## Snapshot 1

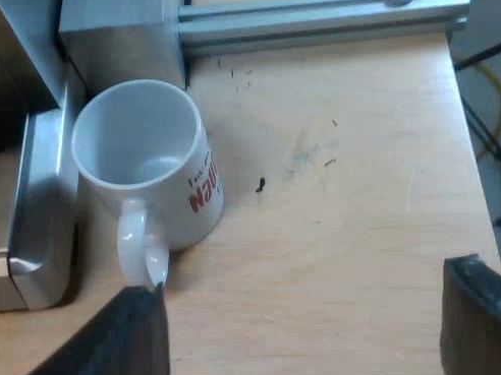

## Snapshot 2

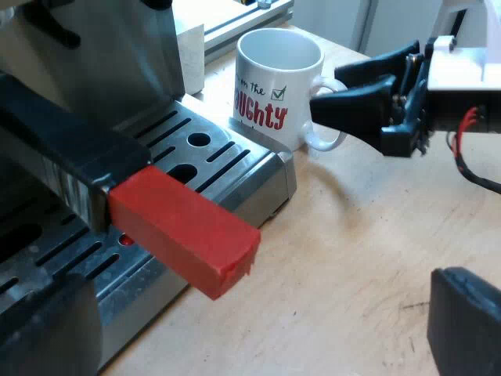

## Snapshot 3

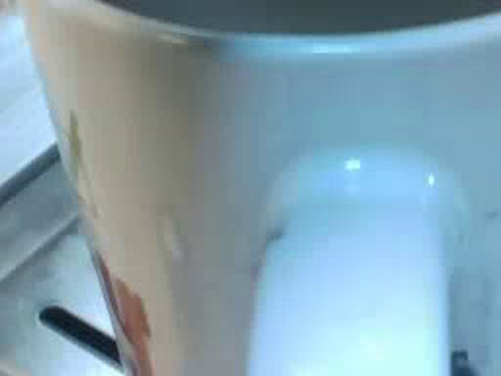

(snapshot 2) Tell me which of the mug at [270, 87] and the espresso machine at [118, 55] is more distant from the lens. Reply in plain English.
I think the mug.
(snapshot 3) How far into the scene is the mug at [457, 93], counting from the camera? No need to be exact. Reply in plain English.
The depth is 11 centimeters.
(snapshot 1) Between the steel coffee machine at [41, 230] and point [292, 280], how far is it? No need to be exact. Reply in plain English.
Roughly 17 centimeters.
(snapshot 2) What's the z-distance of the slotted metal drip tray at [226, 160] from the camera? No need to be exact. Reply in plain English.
Its depth is about 37 centimeters.
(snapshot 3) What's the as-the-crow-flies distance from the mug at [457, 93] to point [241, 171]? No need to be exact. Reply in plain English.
2 centimeters
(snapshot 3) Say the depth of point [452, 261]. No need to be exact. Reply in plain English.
Depth: 12 centimeters.
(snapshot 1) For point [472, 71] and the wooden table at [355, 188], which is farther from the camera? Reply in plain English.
Point [472, 71], I'd say.
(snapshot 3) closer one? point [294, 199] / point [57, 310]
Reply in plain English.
Looks like point [294, 199].
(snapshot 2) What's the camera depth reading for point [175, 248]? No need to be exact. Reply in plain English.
14 centimeters or so.
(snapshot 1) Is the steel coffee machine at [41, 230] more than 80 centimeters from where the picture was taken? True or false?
false
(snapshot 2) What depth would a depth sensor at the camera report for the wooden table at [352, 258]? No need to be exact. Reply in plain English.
I'd estimate 39 centimeters.
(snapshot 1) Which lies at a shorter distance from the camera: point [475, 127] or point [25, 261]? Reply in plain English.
Point [25, 261] is nearer the lens.
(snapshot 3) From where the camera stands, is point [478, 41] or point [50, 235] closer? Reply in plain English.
Point [478, 41].
